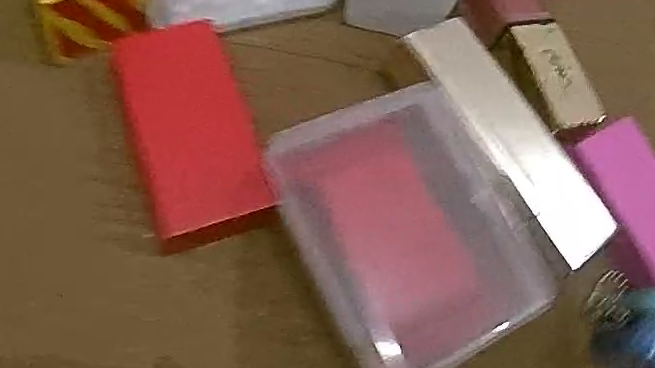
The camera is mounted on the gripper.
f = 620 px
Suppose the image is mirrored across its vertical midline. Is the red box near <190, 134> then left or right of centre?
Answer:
right
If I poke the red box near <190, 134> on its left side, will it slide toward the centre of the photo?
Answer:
yes
